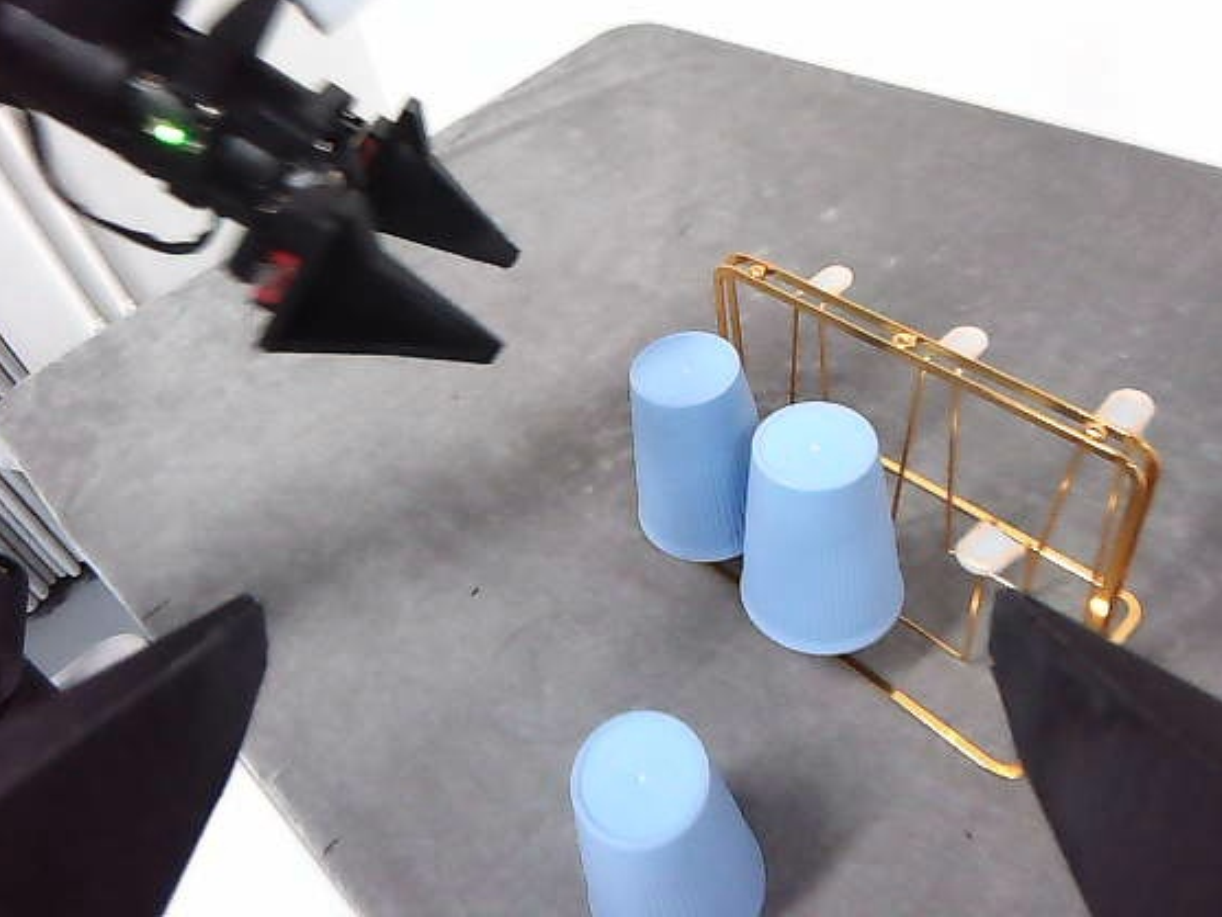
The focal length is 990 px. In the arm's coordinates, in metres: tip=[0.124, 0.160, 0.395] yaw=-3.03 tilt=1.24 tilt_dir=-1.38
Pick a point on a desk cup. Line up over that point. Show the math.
Desk cup: pixel (665, 817)
Spot straight below the gripper: below the picture
Offset right in the picture ≈ -0.035 m
Offset up in the picture ≈ 0.084 m
Picture right, in the arm's axes = (cos(yaw), sin(yaw)) = (cos(-3.03), sin(-3.03)) = (-0.994, -0.111)
Picture up, in the arm's axes = (-sin(yaw), cos(yaw)) = (0.111, -0.994)
Move = offset right × picture right + offset up × picture up = -0.035 × (-0.994, -0.111) + 0.084 × (0.111, -0.994) = (0.044, -0.080) m
New position = tip + move = (0.124, 0.160) + (0.044, -0.080) = (0.168, 0.080) m
Length of the move = √(0.044² + (-0.080)²) = 0.091 m
Lined up before moving (within 0.02 m)? 0.091 ≥ 0.02, so no
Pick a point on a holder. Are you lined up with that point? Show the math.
Holder: pixel (920, 360)
Spot straight below the gripper: below the picture
Offset right in the picture ≈ 0.090 m
Offset up in the picture ≈ 0.266 m
Picture right, in the arm's axes = (cos(yaw), sin(yaw)) = (cos(-3.03), sin(-3.03)) = (-0.994, -0.111)
Picture up, in the arm's axes = (-sin(yaw), cos(yaw)) = (0.111, -0.994)
Move = offset right × picture right + offset up × picture up = 0.090 × (-0.994, -0.111) + 0.266 × (0.111, -0.994) = (-0.060, -0.274) m
New position = tip + move = (0.124, 0.160) + (-0.060, -0.274) = (0.064, -0.114) m
Length of the move = √((-0.060)² + (-0.274)²) = 0.280 m
Lined up (within 0.02 m)? 0.280 ≥ 0.02, so no
